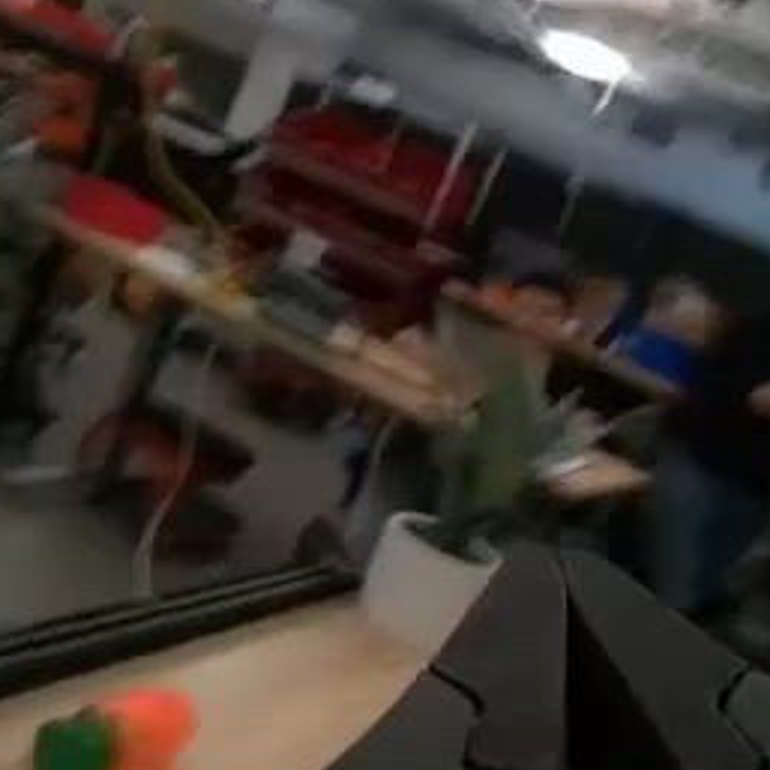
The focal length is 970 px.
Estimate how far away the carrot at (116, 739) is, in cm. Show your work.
Actual size ≈ 7.5 cm
Opposite edges: (30, 750), (197, 730)
Size in pixels = √((197 - 30)² + (750 - 730)²) = 168 px
Distance = focal length · actual size / size in pixels = 970 · 7.5 / 168 = 43.3 cm
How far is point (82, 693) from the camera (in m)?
0.50
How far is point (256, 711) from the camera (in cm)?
55.6
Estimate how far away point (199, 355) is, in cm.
365.3
